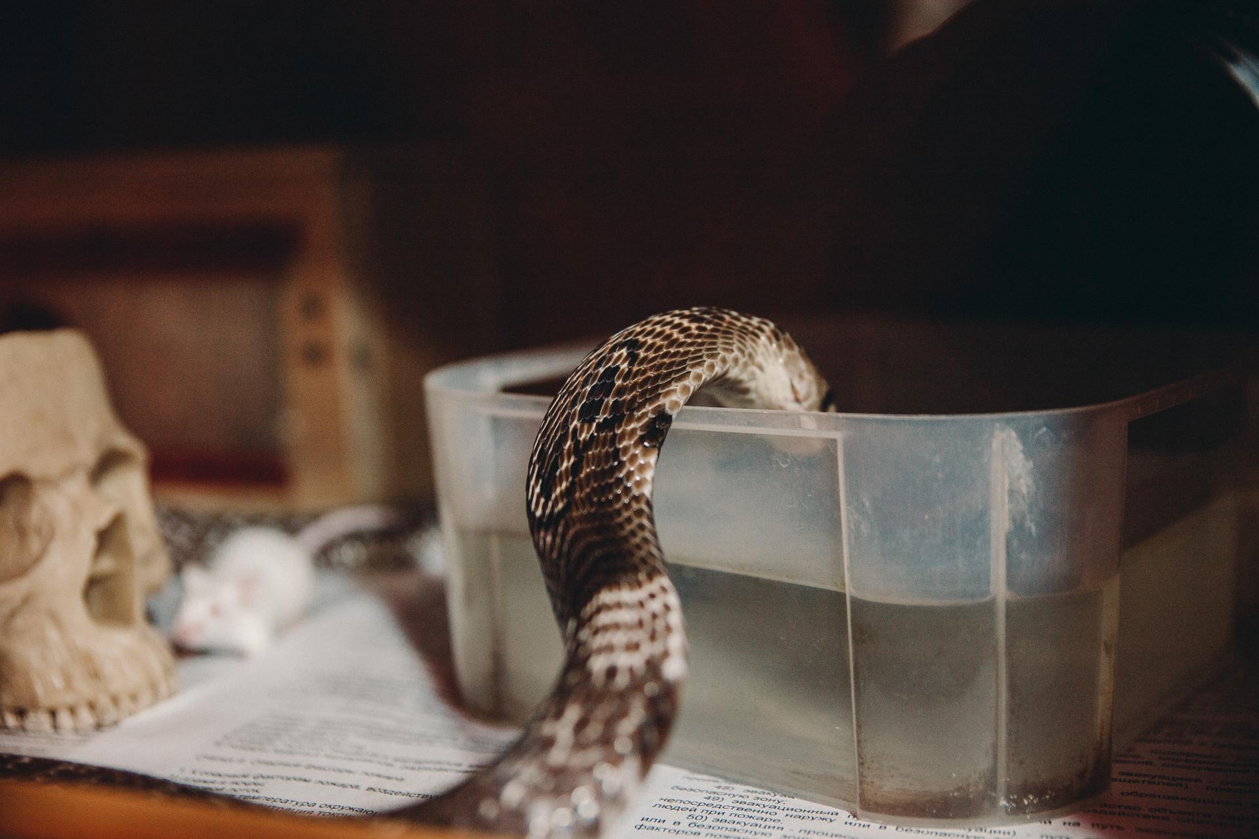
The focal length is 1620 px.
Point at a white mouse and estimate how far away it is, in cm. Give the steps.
Position in the image: (261, 581)
Edges: (173, 639), (387, 508)
Size in pixels = sqrt((387 - 173)**2 + (639 - 508)**2) = 251 px
Actual size ~ 9.0 cm
Distance from the camera = focal length * actual size / size in pixels = 1620 * 9.0 / 251 = 58.1 cm
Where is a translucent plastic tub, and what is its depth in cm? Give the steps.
Position in the image: (885, 567)
Edges: (451, 561), (1231, 580)
Size in pixels = sqrt((1231 - 451)**2 + (580 - 561)**2) = 780 px
Actual size ~ 20.8 cm
Distance from the camera = focal length * actual size / size in pixels = 1620 * 20.8 / 780 = 43.2 cm
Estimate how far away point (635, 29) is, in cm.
68.0
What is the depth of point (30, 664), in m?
0.482
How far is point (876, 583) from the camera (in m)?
0.422
